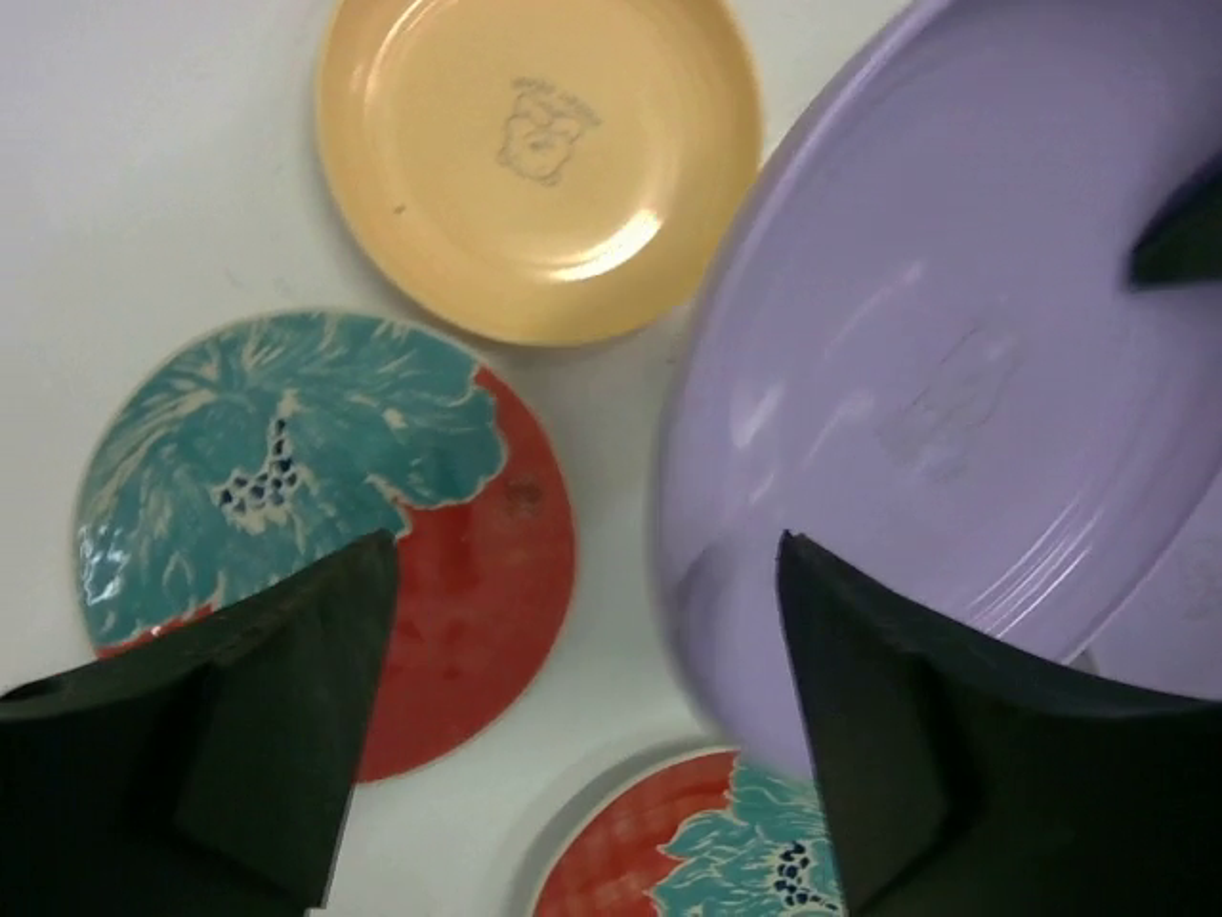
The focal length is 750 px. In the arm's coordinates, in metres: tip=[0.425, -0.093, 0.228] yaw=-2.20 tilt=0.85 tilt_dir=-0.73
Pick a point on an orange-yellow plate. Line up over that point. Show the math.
Orange-yellow plate: pixel (541, 163)
Spot straight below the gripper: (552, 488)
Gap right in the picture: about -0.003 m
Gap up in the picture: about 0.152 m
Picture right, in the arm's axes = (cos(yaw), sin(yaw)) = (cos(-2.20), sin(-2.20)) = (-0.589, -0.808)
Picture up, in the arm's axes = (-sin(yaw), cos(yaw)) = (0.808, -0.589)
Move = gap right * picture right + gap up * picture up = -0.003 * (-0.589, -0.808) + 0.152 * (0.808, -0.589) = (0.125, -0.087) m
Goal = tip + move = (0.425, -0.093) + (0.125, -0.087) = (0.550, -0.180) m
Length of the move = sqrt(0.125^2 + (-0.087)^2) = 0.152 m
Lined up before the move (within 0.02 m)? 0.152 >= 0.02, so no
